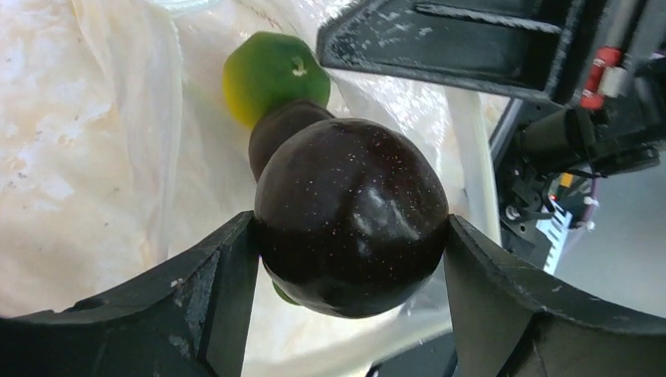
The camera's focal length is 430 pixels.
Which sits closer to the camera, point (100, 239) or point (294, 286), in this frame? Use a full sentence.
The nearer to the camera, of point (100, 239) and point (294, 286), is point (294, 286).
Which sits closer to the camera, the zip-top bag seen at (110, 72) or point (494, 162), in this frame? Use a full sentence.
The nearer to the camera, of the zip-top bag seen at (110, 72) and point (494, 162), is the zip-top bag seen at (110, 72).
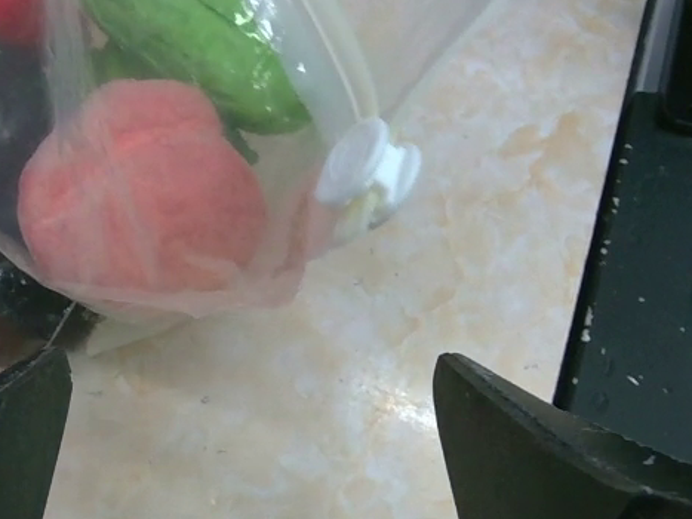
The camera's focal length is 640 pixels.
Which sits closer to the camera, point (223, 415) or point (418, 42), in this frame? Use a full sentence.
The nearer to the camera, of point (223, 415) and point (418, 42), is point (223, 415).
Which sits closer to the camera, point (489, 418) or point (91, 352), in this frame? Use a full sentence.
The nearer to the camera, of point (489, 418) and point (91, 352), is point (489, 418).
